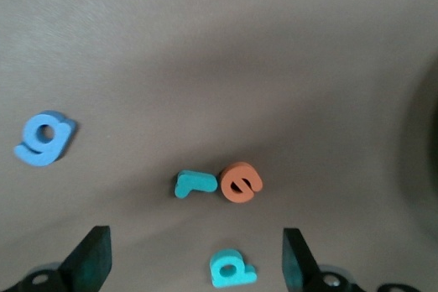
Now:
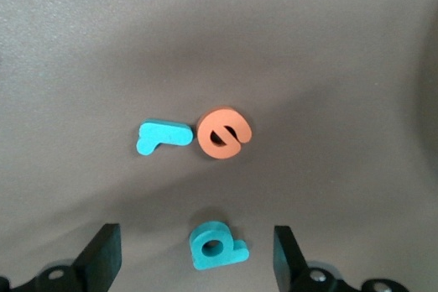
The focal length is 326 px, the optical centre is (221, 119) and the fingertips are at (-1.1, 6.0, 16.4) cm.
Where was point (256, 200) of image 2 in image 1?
[264, 234]
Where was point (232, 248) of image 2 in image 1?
[243, 271]
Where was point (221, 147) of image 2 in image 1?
[239, 194]
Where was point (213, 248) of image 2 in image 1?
[228, 270]
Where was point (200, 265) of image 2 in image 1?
[217, 283]
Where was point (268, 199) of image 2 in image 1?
[274, 233]
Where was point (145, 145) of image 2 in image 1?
[181, 191]
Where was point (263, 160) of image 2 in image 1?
[271, 204]
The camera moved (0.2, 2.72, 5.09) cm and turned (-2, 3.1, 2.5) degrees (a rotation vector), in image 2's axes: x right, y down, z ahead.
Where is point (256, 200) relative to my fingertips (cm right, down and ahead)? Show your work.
In image 1: (264, 234)
Lens distortion: small, but the parallax is too slight for a reliable depth
Depth ~ 18.4 cm
Right of the camera = (x - centre x) * depth / focal length = (256 - 221) * 18.4 / 326 = 2.0 cm
Down from the camera = (y - centre y) * depth / focal length = (200 - 119) * 18.4 / 326 = 4.6 cm
From the fingertips = (right, down, depth) - fingertips = (2.0, 4.6, 18.4) - (-1.1, 6.0, 16.4) = (3.1, -1.4, 2.0) cm
Would the fingertips close on that exact spot? no
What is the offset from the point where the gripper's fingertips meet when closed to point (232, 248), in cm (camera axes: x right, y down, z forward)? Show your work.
In image 1: (243, 271)
Lens distortion: small
With the camera's turn undone = (243, 271) rotated by (2, -3.1, -2.5) degrees = (231, 256)
Parallax in y = 256 - 248 = 8 px, too small to triangulate
Depth ~ 18.0 cm
Right of the camera = (x - centre x) * depth / focal length = (232 - 221) * 18.0 / 326 = 0.6 cm
Down from the camera = (y - centre y) * depth / focal length = (248 - 119) * 18.0 / 326 = 7.1 cm
From the fingertips = (right, down, depth) - fingertips = (0.6, 7.1, 18.0) - (-1.1, 6.0, 16.4) = (1.7, 1.1, 1.6) cm
Would the fingertips close on that exact spot? maybe
